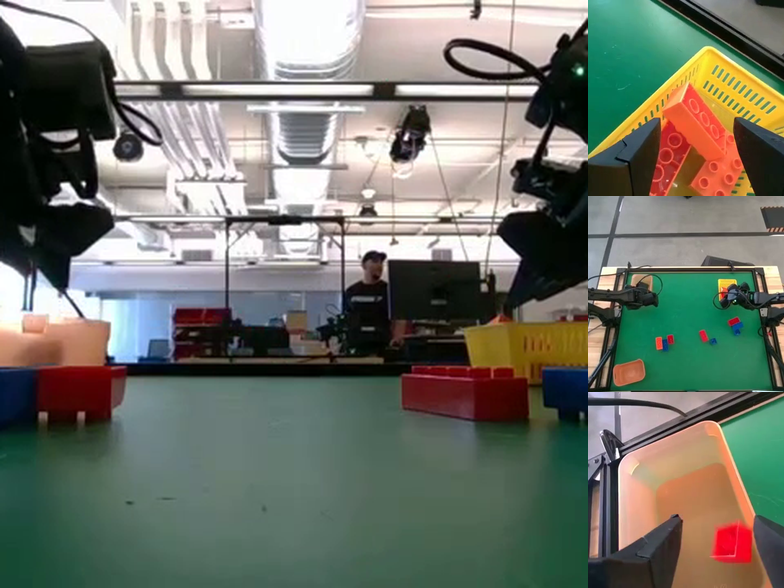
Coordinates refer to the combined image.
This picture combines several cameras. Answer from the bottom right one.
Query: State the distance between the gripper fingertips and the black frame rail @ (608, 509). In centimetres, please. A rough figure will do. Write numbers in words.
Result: twenty-three centimetres
